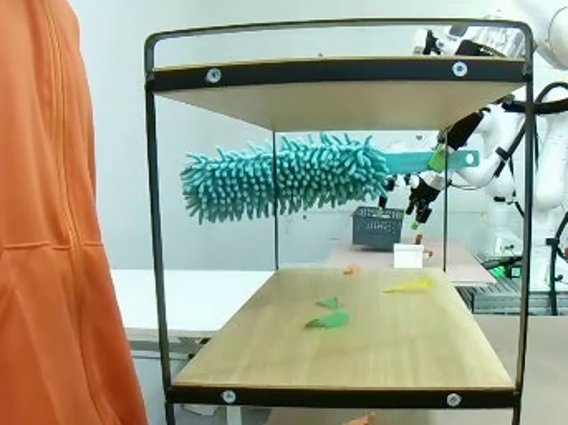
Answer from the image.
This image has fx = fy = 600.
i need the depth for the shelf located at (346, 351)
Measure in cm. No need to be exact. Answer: 38
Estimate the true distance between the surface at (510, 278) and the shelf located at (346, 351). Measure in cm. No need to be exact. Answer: 200
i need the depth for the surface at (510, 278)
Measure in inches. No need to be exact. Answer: 86
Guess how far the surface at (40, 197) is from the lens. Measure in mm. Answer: 492
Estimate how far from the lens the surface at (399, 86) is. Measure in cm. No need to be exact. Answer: 32
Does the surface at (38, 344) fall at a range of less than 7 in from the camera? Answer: No.
